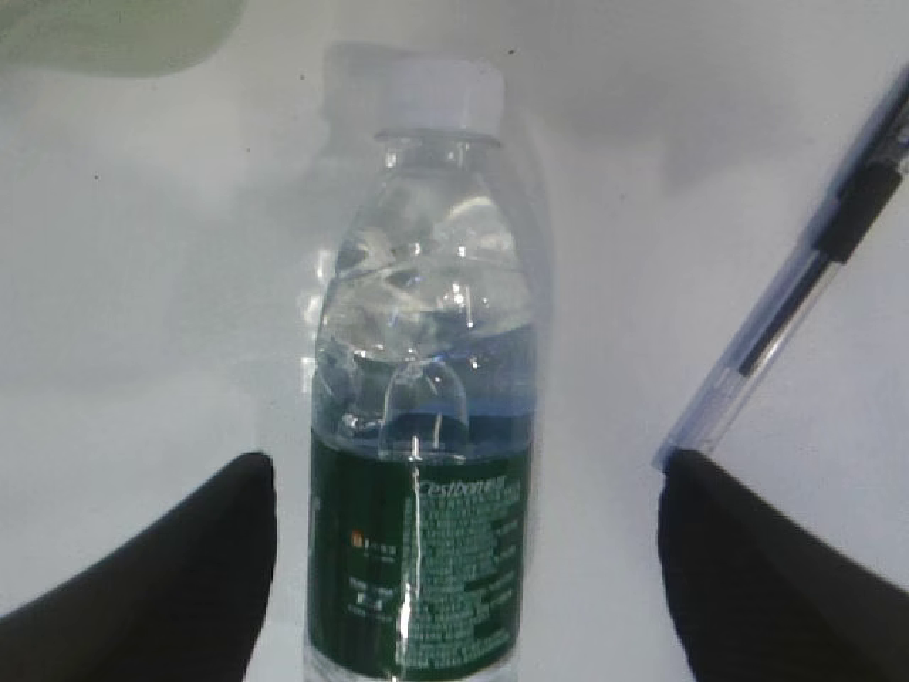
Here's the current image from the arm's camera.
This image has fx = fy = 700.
**A speaker who always confuses left and right asks for 'the left one' of the pen located at (796, 299) and the bottle located at (423, 428) in this picture. Which do they actually want, the bottle located at (423, 428) or the pen located at (796, 299)?**
the pen

**If the pen located at (796, 299) were stacked directly on top of the bottle located at (423, 428), which way would the pen located at (796, 299) have to shift sideways in the image: left or right?**
left

**If y coordinates were measured upward from the bottom edge of the photo, which of the bottle located at (423, 428) or the pen located at (796, 299) would have the smaller y?**
the bottle

**Reading the image from its top edge downward, does the bottle located at (423, 428) come before the pen located at (796, 299)?**
no

